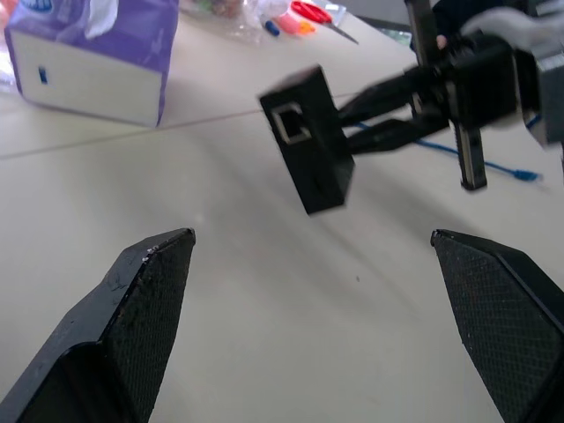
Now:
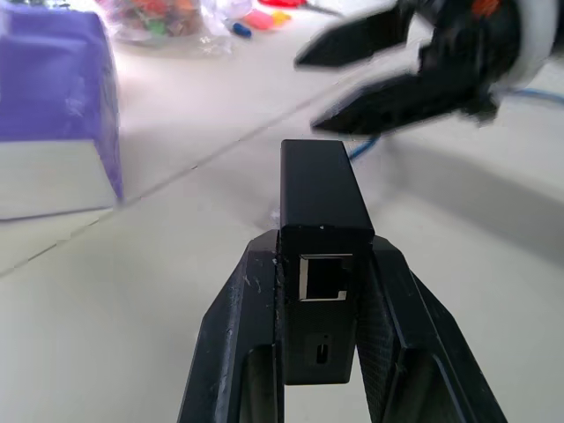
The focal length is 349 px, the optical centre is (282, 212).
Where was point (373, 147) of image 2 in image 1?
hidden
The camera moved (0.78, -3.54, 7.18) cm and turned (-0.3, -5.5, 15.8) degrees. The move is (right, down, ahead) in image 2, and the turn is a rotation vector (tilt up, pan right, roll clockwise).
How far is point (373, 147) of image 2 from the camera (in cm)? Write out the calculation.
Same point in image 1: hidden, so can't triangulate
Estimated depth ≈ 25.3 cm
